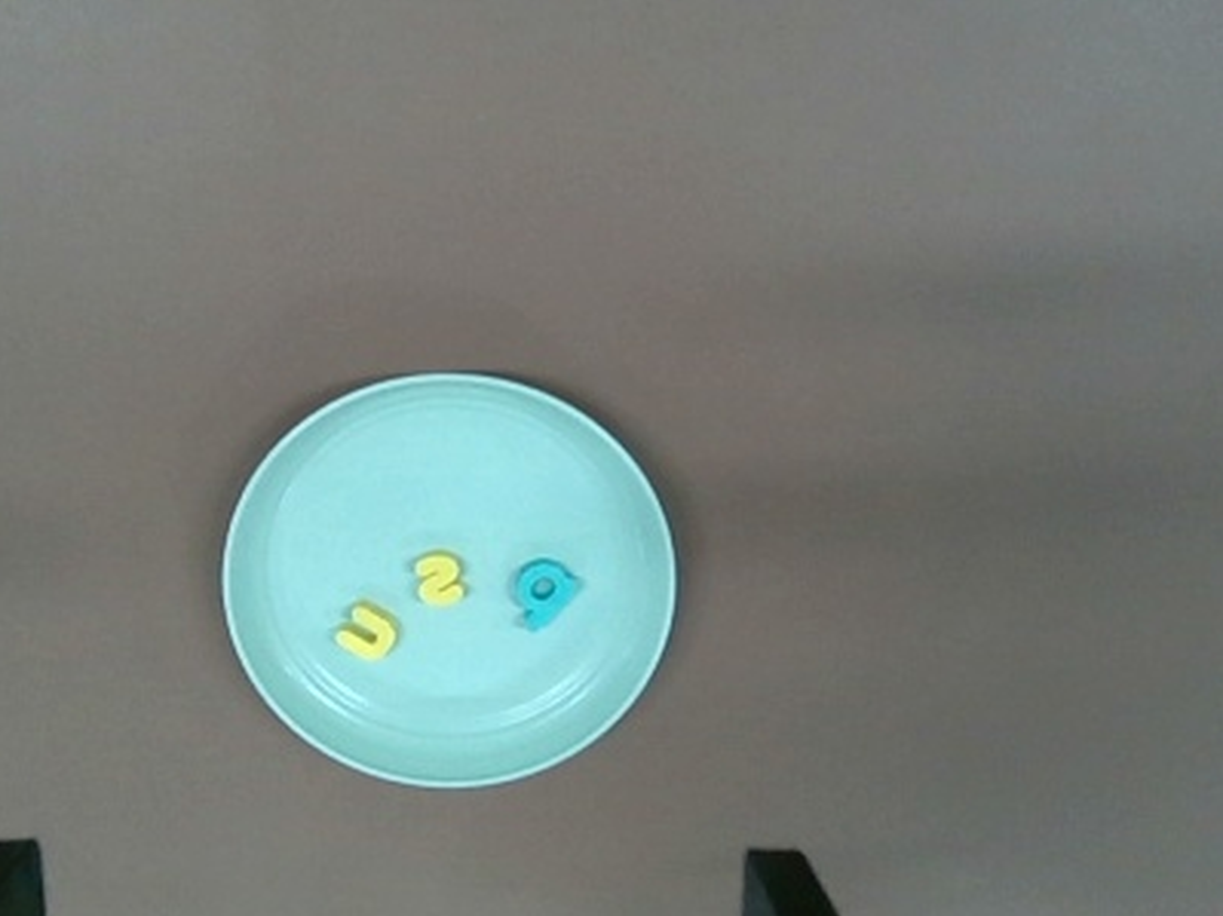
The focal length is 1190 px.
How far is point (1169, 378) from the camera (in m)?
0.513
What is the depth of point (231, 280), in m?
0.502
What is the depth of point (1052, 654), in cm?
55.4
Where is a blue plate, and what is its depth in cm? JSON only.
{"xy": [479, 666], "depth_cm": 55.3}
